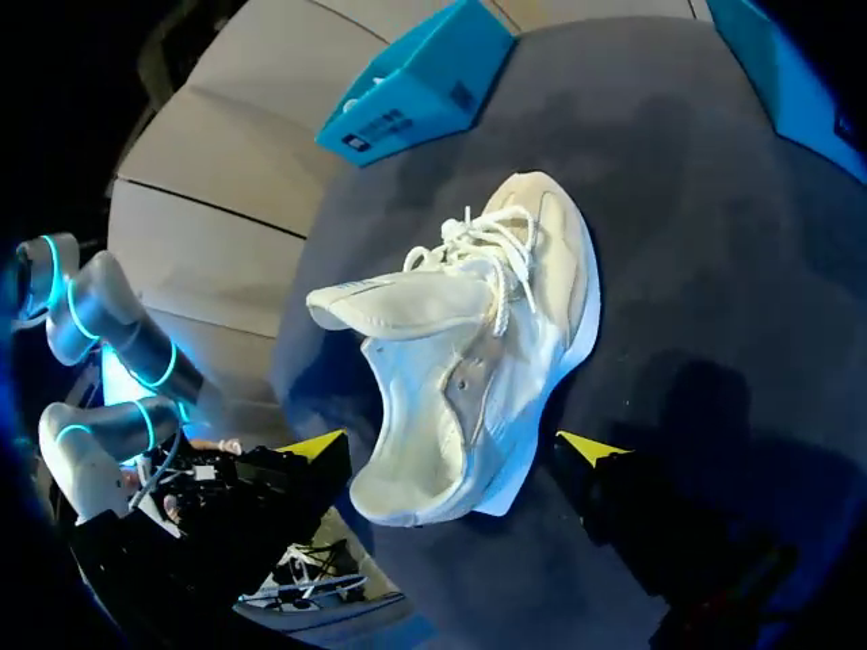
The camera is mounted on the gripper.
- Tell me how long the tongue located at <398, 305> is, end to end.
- around 0.092m
